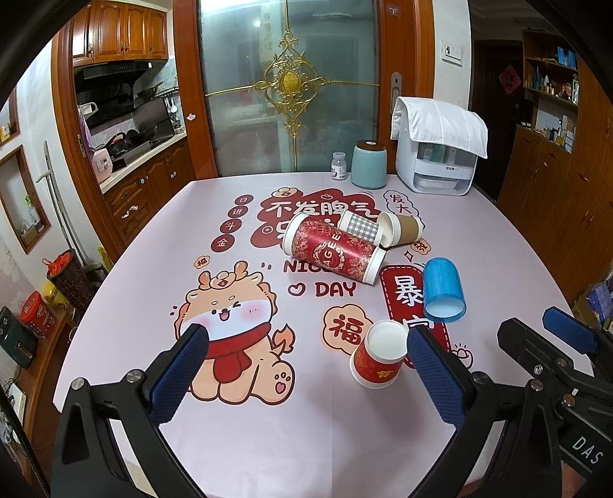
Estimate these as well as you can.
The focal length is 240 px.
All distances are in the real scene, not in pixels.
The vector from the point at x=319, y=135 to the point at x=287, y=78 has a length of 9.6 inches.
From the camera's viewpoint, the closer of the small red paper cup at x=377, y=358 and the small white bottle at x=340, y=166 is the small red paper cup.
The blue plastic cup at x=443, y=293 lies at roughly 12.0 inches from the camera.
Judging by eye, the brown cup at x=402, y=230 is 17.3 inches from the camera.
In terms of distance to the camera, between the teal canister at x=369, y=165 and the tall red patterned cup at x=333, y=249 the larger belongs to the teal canister.
